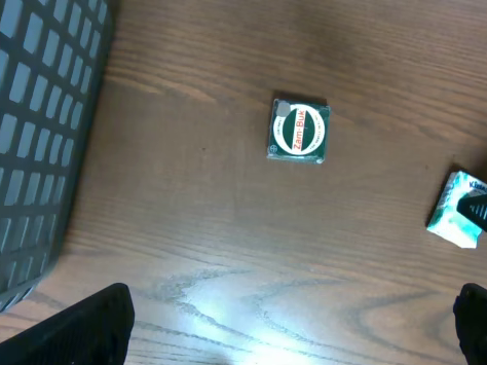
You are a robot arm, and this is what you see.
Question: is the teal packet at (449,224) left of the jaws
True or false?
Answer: False

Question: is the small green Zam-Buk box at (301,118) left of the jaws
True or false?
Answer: False

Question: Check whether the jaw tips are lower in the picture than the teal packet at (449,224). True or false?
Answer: True

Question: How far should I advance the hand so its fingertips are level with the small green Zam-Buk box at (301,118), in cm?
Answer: Around 29 centimeters

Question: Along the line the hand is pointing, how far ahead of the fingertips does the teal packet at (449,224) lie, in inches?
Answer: Around 10 inches

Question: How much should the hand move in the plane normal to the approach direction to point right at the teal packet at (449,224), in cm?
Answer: Right by 18 centimeters; down by 13 centimeters

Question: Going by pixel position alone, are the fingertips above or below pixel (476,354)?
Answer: Above

